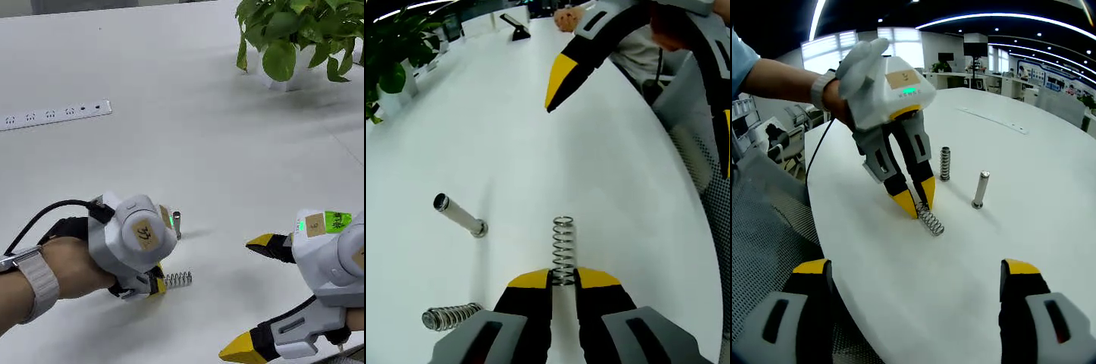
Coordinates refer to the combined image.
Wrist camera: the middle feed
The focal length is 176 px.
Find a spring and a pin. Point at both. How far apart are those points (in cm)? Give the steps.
Spring: pixel (562, 247), depth: about 13.1 cm
Pin: pixel (459, 216), depth: about 11.0 cm
Gap across the image: about 7.8 cm
Depth gap = 13.1 - 11.0 = 2.1 cm
Straight-line distance = sqrt(gap across the image^2 + depth gap^2) = sqrt(7.8^2 + 2.1^2) = 8.1 cm
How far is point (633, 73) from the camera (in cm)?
64.7
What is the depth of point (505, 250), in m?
0.135
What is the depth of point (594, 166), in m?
0.170
